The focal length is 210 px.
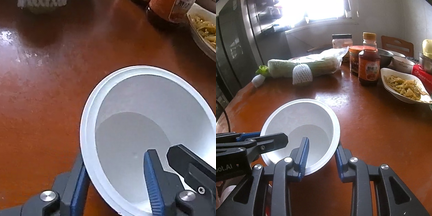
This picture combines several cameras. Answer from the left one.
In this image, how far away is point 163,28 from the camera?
0.311 meters

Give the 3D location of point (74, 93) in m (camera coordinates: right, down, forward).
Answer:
(-0.032, -0.013, 0.198)

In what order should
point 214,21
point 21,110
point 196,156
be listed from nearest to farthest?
point 196,156 → point 21,110 → point 214,21

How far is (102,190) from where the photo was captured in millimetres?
100

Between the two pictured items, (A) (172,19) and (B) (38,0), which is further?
(A) (172,19)

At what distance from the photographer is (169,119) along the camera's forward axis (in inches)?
6.77

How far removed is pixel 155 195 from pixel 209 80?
0.251 metres

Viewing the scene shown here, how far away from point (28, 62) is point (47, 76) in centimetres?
2.6

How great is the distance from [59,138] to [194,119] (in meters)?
0.111

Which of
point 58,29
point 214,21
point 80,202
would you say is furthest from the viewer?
point 214,21

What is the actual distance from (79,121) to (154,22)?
21.6cm

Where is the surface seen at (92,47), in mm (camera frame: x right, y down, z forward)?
(-18, -72, 240)

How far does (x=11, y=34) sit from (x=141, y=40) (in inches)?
6.72

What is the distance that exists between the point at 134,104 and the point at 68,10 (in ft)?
0.583

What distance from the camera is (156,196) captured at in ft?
0.281

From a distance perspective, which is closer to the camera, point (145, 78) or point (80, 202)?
point (80, 202)

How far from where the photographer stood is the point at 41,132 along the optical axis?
0.551 feet

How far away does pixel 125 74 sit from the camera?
138 millimetres

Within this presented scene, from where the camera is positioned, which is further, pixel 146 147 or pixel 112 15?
pixel 112 15

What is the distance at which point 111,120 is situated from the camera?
160 mm

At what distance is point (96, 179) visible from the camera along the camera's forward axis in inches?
3.98

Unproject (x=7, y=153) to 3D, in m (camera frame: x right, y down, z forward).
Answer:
(-0.078, 0.035, 0.149)

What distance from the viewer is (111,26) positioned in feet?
0.894
